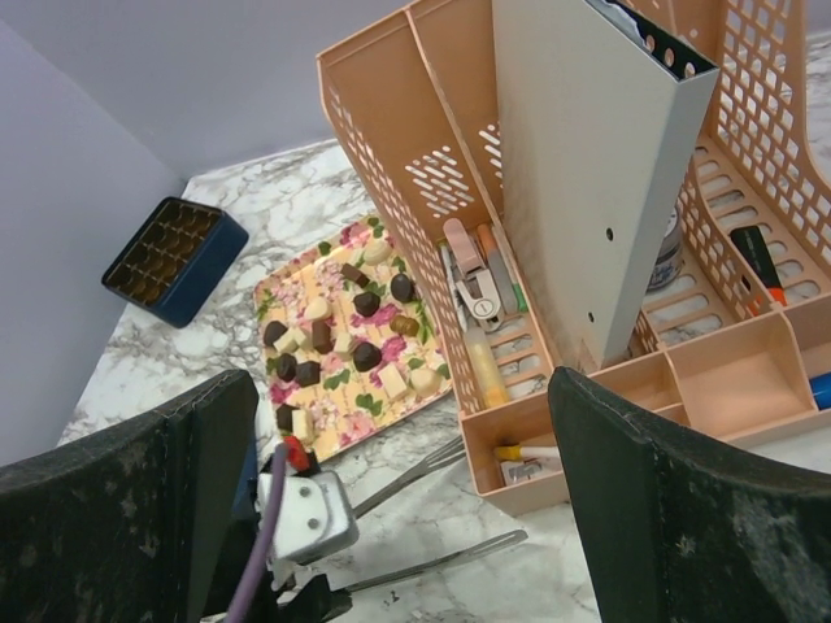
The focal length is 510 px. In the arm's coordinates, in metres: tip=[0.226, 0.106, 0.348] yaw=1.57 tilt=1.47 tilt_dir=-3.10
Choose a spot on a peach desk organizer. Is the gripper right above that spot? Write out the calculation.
Peach desk organizer: at (408, 85)
Going straight down, the gripper lands at: (579, 553)
Offset right in the picture ≈ -0.048 m
Offset up in the picture ≈ 0.342 m
Picture right, in the arm's axes = (cos(yaw), sin(yaw)) = (cos(1.57), sin(1.57)) = (0.001, 1.000)
Picture up, in the arm's axes = (-sin(yaw), cos(yaw)) = (-1.000, 0.001)
Move = offset right × picture right + offset up × picture up = -0.048 × (0.001, 1.000) + 0.342 × (-1.000, 0.001) = (-0.342, -0.048) m
Goal = tip + move = (0.226, 0.106) + (-0.342, -0.048) = (-0.116, 0.058) m
Length of the move = √((-0.342)² + (-0.048)²) = 0.345 m
Lined up (within 0.02 m)? 0.345 ≥ 0.02, so no
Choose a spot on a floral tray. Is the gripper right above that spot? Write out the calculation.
Floral tray: at (351, 408)
Going straight down, the gripper lands at: (579, 553)
Offset right in the picture ≈ -0.216 m
Offset up in the picture ≈ 0.161 m
Picture right, in the arm's axes = (cos(yaw), sin(yaw)) = (cos(1.57), sin(1.57)) = (0.001, 1.000)
Picture up, in the arm's axes = (-sin(yaw), cos(yaw)) = (-1.000, 0.001)
Move = offset right × picture right + offset up × picture up = -0.216 × (0.001, 1.000) + 0.161 × (-1.000, 0.001) = (-0.161, -0.216) m
Goal = tip + move = (0.226, 0.106) + (-0.161, -0.216) = (0.065, -0.110) m
Length of the move = √((-0.161)² + (-0.216)²) = 0.269 m
Lined up (within 0.02 m)? 0.269 ≥ 0.02, so no
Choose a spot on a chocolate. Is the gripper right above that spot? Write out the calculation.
Chocolate: at (368, 357)
Going straight down, the gripper lands at: (579, 553)
Offset right in the picture ≈ -0.188 m
Offset up in the picture ≈ 0.209 m
Picture right, in the arm's axes = (cos(yaw), sin(yaw)) = (cos(1.57), sin(1.57)) = (0.001, 1.000)
Picture up, in the arm's axes = (-sin(yaw), cos(yaw)) = (-1.000, 0.001)
Move = offset right × picture right + offset up × picture up = -0.188 × (0.001, 1.000) + 0.209 × (-1.000, 0.001) = (-0.209, -0.188) m
Goal = tip + move = (0.226, 0.106) + (-0.209, -0.188) = (0.017, -0.082) m
Length of the move = √((-0.209)² + (-0.188)²) = 0.281 m
Lined up (within 0.02 m)? 0.281 ≥ 0.02, so no
